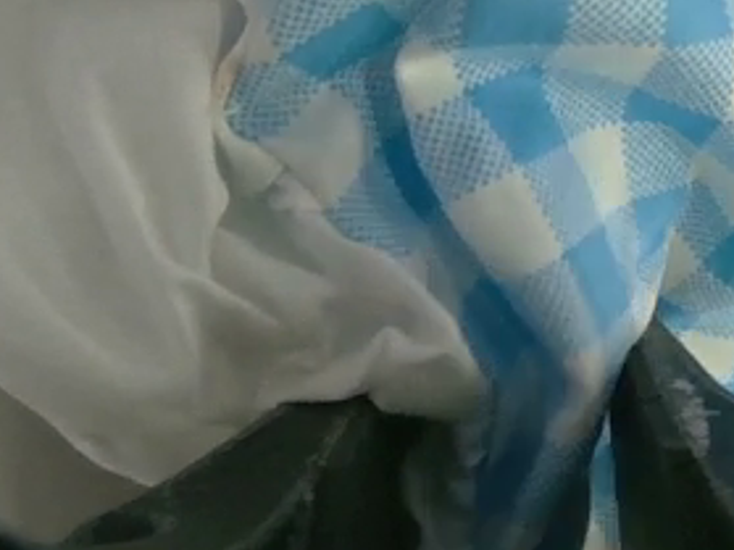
* **the spot at (x=274, y=77) camera range:** 108 millimeters
* **depth at the spot at (x=566, y=88):** 109 millimeters
* **point-to-point distance the spot at (x=619, y=335)–the spot at (x=301, y=280):** 35 millimeters
* **lens-to-spot at (x=561, y=253) distance:** 105 millimeters
* **straight-line distance the spot at (x=206, y=311) to the spot at (x=561, y=253):** 39 millimeters
* **the spot at (x=566, y=88) to the spot at (x=430, y=482) dist:** 49 millimeters
* **the spot at (x=301, y=280) distance to camera:** 114 millimeters
